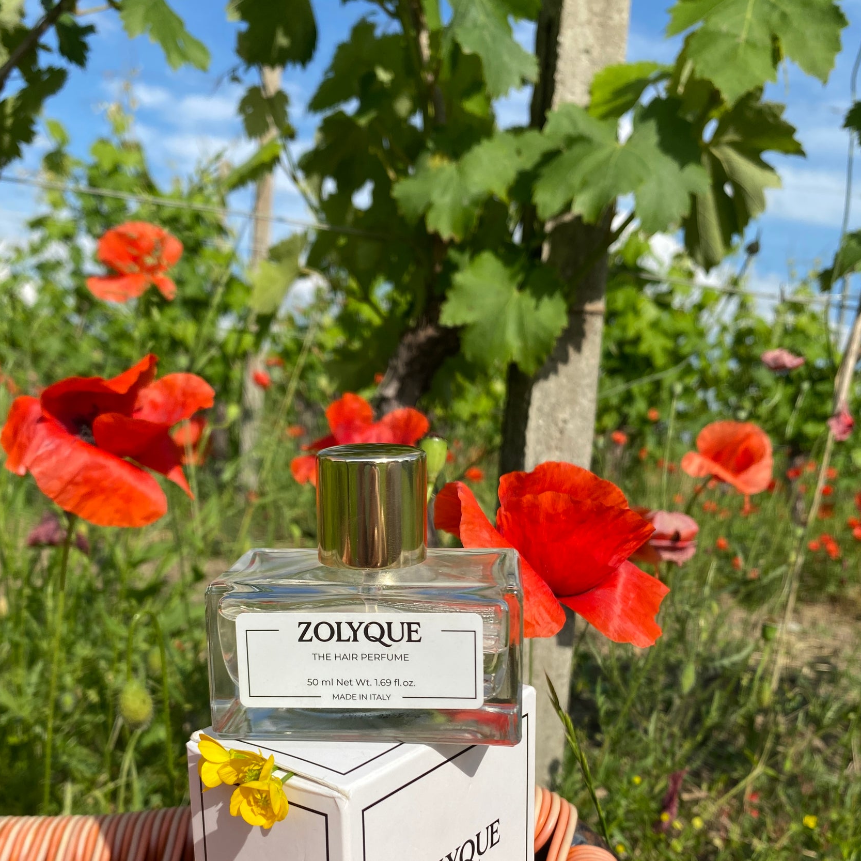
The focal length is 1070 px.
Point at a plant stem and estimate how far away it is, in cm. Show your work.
Pixel: (54, 656)
Opposite edges: (46, 811), (70, 514)
Size in the image = √((70 - 46)² + (811 - 514)²) = 298 px
Real size ≈ 10.1 cm
Depth = focal length · real size / size in the image = 1070 · 10.1 / 298 = 36.3 cm
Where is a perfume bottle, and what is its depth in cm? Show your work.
Pixel: (369, 621)
Opposite edges: (208, 632), (522, 610)
Size in the image = √((522 - 208)² + (632 - 610)²) = 315 px
Real size ≈ 6.8 cm
Depth = focal length · real size / size in the image = 1070 · 6.8 / 315 = 23.1 cm
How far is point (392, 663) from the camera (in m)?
0.23
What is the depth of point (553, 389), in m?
0.49
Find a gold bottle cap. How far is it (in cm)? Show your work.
Pixel: (372, 506)
Opposite edges: (370, 444), (372, 569)
Size in the image = √((372 - 370)² + (569 - 444)²) = 125 px
Real size ≈ 2.7 cm
Depth = focal length · real size / size in the image = 1070 · 2.7 / 125 = 23.1 cm
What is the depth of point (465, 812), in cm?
24.8
